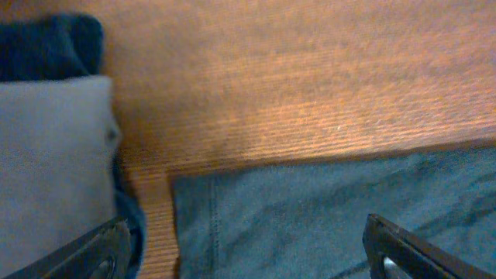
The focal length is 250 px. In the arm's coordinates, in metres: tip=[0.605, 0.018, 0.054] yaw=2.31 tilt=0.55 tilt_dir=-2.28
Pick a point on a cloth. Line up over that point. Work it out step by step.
Cloth: pixel (271, 219)
Spot straight below the gripper: (253, 204)
Error right in the image ≈ 0.010 m
Error up in the image ≈ -0.009 m
Image right, in the arm's axes = (cos(yaw), sin(yaw)) = (cos(2.31), sin(2.31)) = (-0.674, 0.739)
Image up, in the arm's axes = (-sin(yaw), cos(yaw)) = (-0.739, -0.674)
Move = error right * image right + error up * image up = 0.010 * (-0.674, 0.739) + (-0.009) * (-0.739, -0.674) = (0.000, 0.013) m
Goal = tip + move = (0.605, 0.018) + (0.000, 0.013) = (0.605, 0.031) m
Length of the move = sqrt(0.000^2 + 0.013^2) = 0.013 m
Lined up before moving (within 0.02 m)? 0.013 < 0.02, so yes
